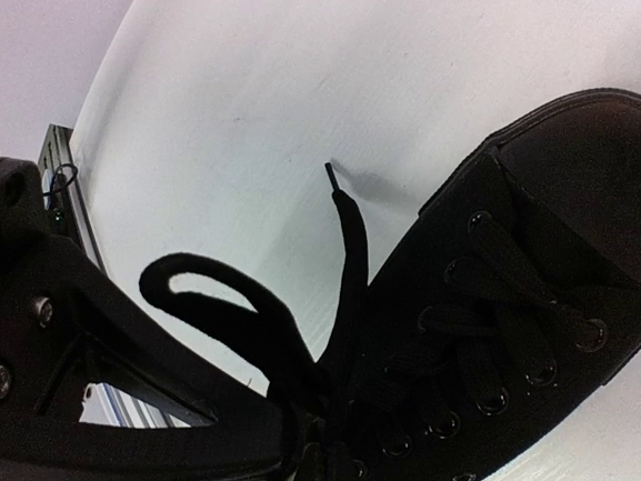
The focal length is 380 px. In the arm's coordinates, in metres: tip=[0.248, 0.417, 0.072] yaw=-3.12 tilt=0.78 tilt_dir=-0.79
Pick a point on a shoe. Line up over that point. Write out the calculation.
Shoe: at (542, 264)
Spot straight below the gripper: (372, 432)
Offset right in the picture: about 0.049 m
Offset up in the picture: about 0.050 m
Picture right, in the arm's axes = (cos(yaw), sin(yaw)) = (cos(-3.12), sin(-3.12)) = (-1.000, -0.022)
Picture up, in the arm's axes = (-sin(yaw), cos(yaw)) = (0.022, -1.000)
Move = offset right * picture right + offset up * picture up = 0.049 * (-1.000, -0.022) + 0.050 * (0.022, -1.000) = (-0.048, -0.051) m
Target = tip + move = (0.248, 0.417) + (-0.048, -0.051) = (0.200, 0.366) m
Distance to move = sqrt((-0.048)^2 + (-0.051)^2) = 0.070 m
Lined up already (within 0.02 m)? 0.070 >= 0.02, so no
